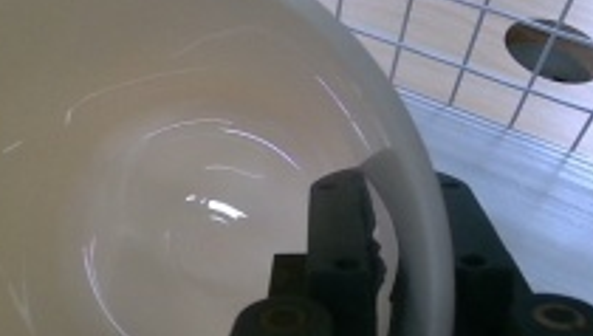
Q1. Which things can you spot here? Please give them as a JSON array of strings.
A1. ["cream bowl-like container", "black gripper fingers", "metal wire grid", "wooden surface with a dark round hole"]

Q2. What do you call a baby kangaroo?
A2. A joey

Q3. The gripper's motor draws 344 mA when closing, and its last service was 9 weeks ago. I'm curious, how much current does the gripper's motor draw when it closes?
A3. 344 mA

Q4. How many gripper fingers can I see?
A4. Two fingers

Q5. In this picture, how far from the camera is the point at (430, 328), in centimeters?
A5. about 7.4 centimetres

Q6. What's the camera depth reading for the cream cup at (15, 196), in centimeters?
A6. about 15.4 centimetres

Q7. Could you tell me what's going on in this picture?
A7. A black gripper has its fingers on either side of the rim of a shiny, cream-coloured round container, with a wire grid in the background.

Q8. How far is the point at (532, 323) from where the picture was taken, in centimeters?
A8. about 6.8 centimetres

